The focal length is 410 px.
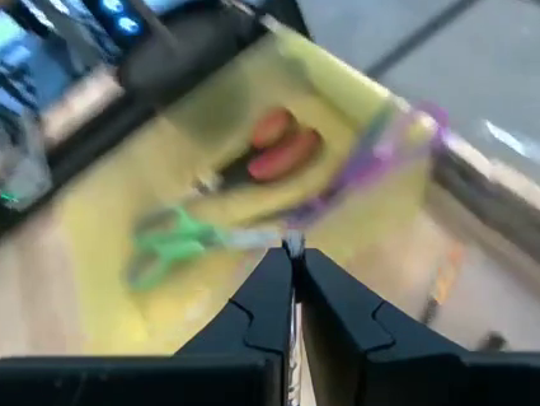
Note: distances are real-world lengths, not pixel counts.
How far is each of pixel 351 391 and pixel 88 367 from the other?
0.05 meters

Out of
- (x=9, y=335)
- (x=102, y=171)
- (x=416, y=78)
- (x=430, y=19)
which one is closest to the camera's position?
(x=102, y=171)

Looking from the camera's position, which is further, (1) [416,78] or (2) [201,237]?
(1) [416,78]

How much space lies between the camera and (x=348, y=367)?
0.07m

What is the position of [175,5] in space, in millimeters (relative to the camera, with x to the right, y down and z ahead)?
(-87, -183, 380)

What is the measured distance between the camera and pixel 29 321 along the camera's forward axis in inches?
15.26

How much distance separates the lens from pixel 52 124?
1.759 ft

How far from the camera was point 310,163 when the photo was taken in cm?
35.1

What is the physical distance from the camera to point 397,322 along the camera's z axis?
2.72 inches

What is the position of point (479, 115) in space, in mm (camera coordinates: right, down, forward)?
(668, -280, 1319)

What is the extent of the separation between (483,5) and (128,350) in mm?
1768

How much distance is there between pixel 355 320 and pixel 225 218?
0.933ft

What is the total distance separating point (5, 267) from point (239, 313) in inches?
18.57

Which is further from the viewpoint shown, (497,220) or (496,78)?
(496,78)

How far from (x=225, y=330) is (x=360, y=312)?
0.02 meters

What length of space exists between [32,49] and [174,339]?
2.74m

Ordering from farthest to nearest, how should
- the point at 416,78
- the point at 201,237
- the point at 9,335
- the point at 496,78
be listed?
1. the point at 416,78
2. the point at 496,78
3. the point at 9,335
4. the point at 201,237

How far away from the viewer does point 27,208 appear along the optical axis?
0.46 metres

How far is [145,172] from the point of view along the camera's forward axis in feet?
1.24

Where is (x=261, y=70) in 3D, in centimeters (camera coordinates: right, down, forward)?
(-0.8, -11.9, 37.0)

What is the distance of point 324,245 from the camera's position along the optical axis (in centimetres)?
26.7

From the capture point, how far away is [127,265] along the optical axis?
0.36m

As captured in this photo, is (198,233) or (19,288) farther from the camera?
(19,288)
